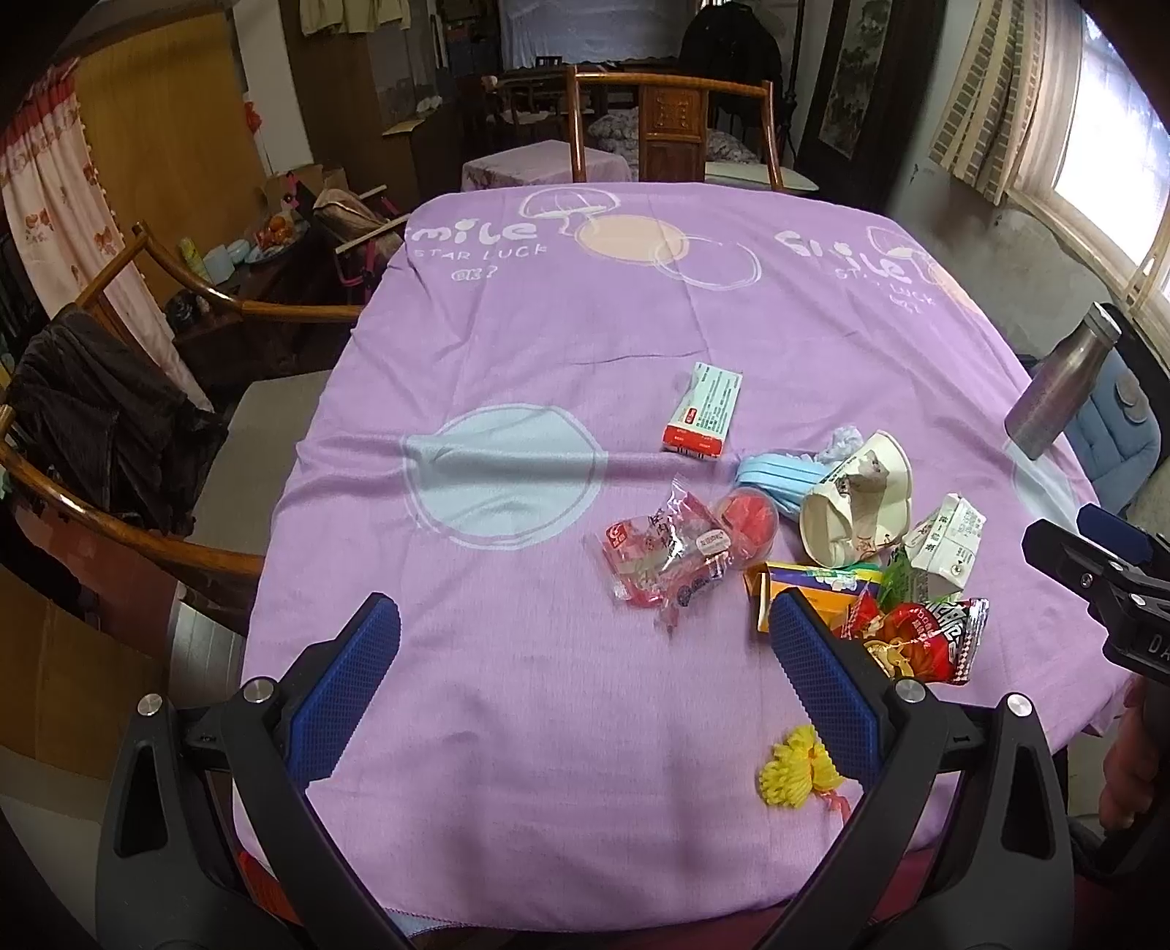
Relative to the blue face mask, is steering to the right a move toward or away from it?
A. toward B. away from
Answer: A
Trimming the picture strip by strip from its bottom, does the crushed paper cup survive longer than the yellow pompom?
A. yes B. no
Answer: A
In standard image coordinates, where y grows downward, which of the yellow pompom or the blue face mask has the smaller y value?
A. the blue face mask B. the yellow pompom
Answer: A
